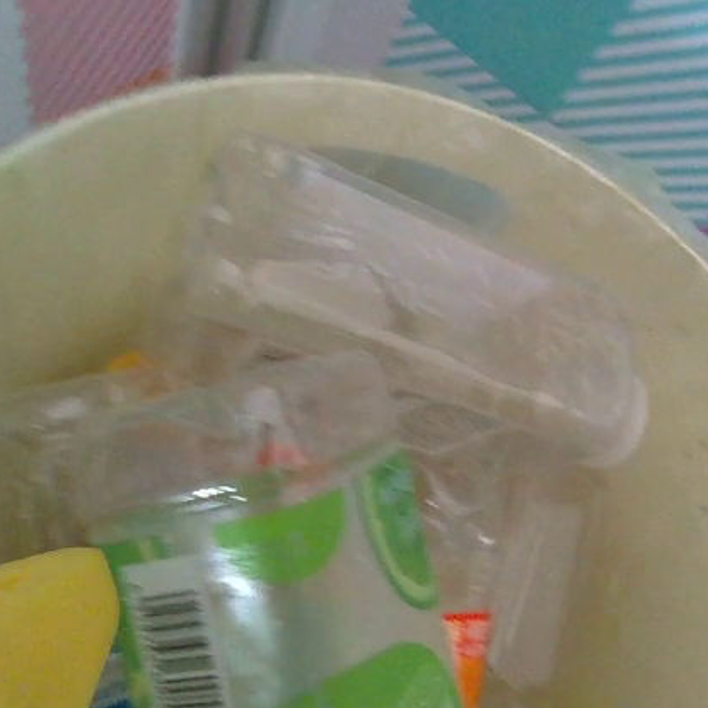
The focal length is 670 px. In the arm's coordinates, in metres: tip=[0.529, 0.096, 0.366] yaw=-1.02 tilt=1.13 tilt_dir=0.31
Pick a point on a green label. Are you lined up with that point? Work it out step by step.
Green label: pixel (388, 488)
Spot straight below the gripper: (352, 637)
Error right in the image: about 0.006 m
Error up in the image: about 0.029 m
Image right, in the arm's axes = (cos(yaw), sin(yaw)) = (cos(-1.02), sin(-1.02)) = (0.523, -0.852)
Image up, in the arm's axes = (-sin(yaw), cos(yaw)) = (0.852, 0.523)
Move = error right * image right + error up * image up = 0.006 * (0.523, -0.852) + 0.029 * (0.852, 0.523) = (0.028, 0.010) m
Target = tip + move = (0.529, 0.096) + (0.028, 0.010) = (0.557, 0.106) m
Length of the move = sqrt(0.028^2 + 0.010^2) = 0.030 m
Lined up (within 0.02 m)? 0.030 >= 0.02, so no
